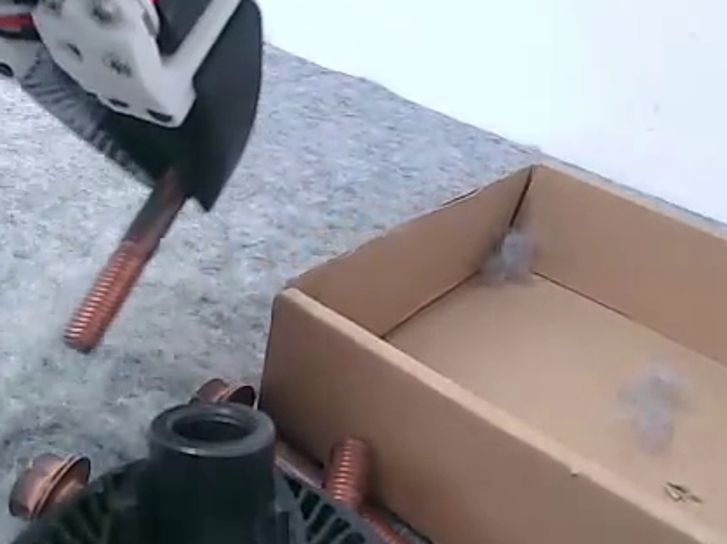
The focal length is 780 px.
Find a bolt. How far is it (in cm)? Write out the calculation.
Pixel: (53, 478)
Opposite edges: (10, 505), (86, 457)
Apparent span = √((86 − 10)² + (505 − 457)²) = 90 px
Physical span ≈ 1.8 cm
Distance = focal length × physical span / apparent span = 780 × 1.8 / 90 = 15.6 cm
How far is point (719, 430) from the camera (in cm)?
23.7
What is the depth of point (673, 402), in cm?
24.5
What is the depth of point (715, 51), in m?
0.351
